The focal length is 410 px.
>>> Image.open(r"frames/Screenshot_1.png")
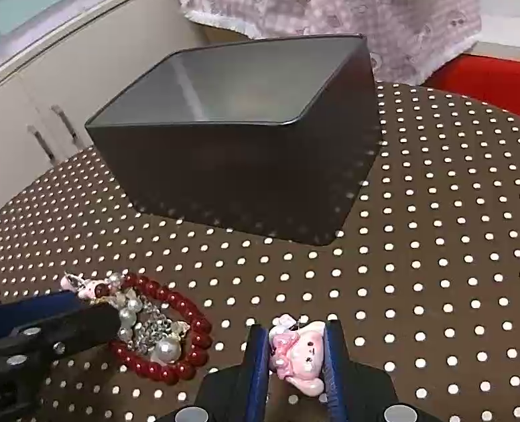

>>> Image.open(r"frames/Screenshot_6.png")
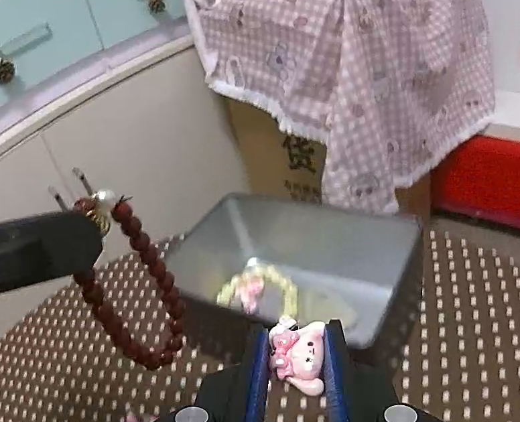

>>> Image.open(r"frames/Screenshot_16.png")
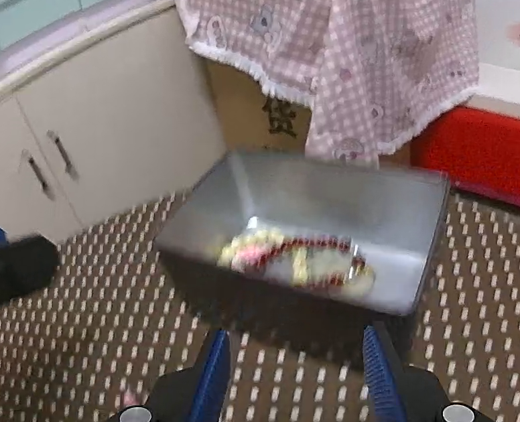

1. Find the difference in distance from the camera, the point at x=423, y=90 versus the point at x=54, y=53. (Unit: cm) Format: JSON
{"value_cm": 25.9}
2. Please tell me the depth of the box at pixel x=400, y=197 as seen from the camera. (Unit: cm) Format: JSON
{"value_cm": 23.4}
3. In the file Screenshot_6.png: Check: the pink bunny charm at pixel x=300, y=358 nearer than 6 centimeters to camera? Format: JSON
{"value": false}
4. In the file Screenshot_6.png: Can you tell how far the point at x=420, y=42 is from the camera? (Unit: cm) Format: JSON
{"value_cm": 87.8}
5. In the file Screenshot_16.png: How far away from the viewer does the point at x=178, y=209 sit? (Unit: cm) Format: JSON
{"value_cm": 23.9}
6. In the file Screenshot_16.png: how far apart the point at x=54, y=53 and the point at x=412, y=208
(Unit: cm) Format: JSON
{"value_cm": 82.1}
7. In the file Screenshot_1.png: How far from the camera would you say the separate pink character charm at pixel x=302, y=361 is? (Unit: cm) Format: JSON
{"value_cm": 12.0}
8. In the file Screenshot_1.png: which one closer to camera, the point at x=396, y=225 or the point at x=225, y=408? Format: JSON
{"value": "point at x=225, y=408"}
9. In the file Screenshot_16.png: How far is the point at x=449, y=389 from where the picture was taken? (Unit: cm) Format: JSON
{"value_cm": 18.7}
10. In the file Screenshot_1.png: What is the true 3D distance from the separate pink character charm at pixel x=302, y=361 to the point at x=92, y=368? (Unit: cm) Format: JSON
{"value_cm": 12.0}
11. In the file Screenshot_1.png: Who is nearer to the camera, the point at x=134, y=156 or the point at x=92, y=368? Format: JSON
{"value": "point at x=92, y=368"}
